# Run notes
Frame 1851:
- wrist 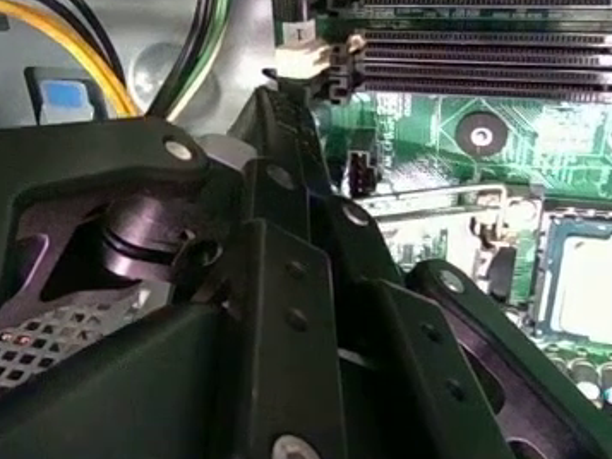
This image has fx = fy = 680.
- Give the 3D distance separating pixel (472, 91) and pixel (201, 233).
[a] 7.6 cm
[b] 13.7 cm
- [a] 7.6 cm
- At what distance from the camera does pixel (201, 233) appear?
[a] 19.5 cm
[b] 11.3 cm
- [b] 11.3 cm
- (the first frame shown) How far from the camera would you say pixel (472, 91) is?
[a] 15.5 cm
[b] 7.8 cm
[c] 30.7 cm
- [a] 15.5 cm
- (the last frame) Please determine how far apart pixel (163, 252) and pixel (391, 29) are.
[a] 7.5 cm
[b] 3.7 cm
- [a] 7.5 cm
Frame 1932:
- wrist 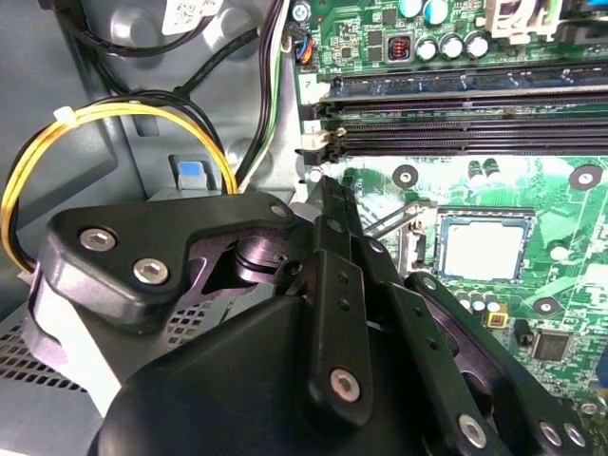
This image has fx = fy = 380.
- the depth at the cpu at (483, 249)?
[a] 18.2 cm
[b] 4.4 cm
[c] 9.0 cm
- [a] 18.2 cm
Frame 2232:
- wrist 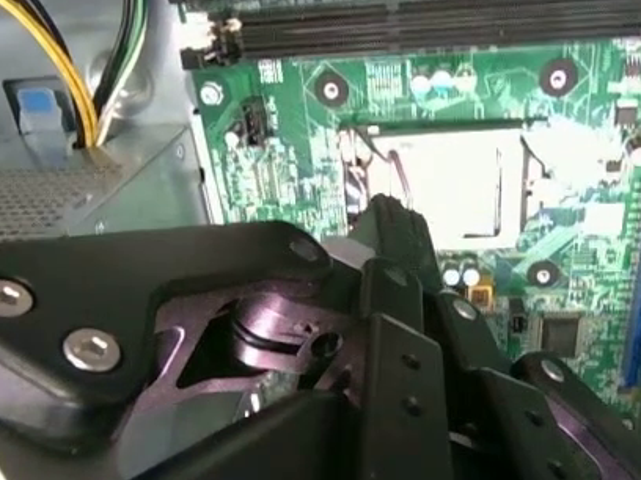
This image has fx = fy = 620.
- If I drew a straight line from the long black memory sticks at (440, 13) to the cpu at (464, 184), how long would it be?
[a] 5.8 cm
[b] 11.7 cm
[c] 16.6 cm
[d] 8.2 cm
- [a] 5.8 cm
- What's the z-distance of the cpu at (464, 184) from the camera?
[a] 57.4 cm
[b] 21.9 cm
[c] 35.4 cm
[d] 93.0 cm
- [b] 21.9 cm
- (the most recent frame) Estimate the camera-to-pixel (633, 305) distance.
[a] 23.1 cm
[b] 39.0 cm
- [a] 23.1 cm
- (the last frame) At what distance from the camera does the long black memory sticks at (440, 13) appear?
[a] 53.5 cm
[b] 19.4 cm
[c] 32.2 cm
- [b] 19.4 cm
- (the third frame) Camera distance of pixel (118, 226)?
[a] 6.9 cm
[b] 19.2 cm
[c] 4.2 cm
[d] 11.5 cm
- [b] 19.2 cm
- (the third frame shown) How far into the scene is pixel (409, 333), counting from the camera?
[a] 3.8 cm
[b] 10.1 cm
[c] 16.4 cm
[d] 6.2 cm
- [b] 10.1 cm
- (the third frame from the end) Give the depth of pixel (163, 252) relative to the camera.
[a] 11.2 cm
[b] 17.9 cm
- [a] 11.2 cm
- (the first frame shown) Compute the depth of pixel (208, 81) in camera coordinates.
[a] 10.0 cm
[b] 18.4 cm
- [b] 18.4 cm
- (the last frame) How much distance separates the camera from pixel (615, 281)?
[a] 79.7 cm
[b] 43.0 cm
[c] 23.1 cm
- [c] 23.1 cm
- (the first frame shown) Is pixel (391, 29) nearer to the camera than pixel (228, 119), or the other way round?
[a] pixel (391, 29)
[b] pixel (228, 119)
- [a] pixel (391, 29)
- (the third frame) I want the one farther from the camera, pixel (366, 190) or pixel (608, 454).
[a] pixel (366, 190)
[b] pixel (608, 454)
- [a] pixel (366, 190)
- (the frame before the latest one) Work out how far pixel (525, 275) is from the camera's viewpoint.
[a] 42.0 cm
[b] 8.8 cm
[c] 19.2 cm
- [c] 19.2 cm
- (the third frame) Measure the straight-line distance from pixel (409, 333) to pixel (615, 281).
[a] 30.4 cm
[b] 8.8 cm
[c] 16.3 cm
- [c] 16.3 cm
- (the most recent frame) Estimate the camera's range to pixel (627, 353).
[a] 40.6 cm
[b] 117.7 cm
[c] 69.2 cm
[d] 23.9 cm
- [d] 23.9 cm
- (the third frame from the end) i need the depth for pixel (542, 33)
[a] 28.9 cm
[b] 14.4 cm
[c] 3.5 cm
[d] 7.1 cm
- [b] 14.4 cm
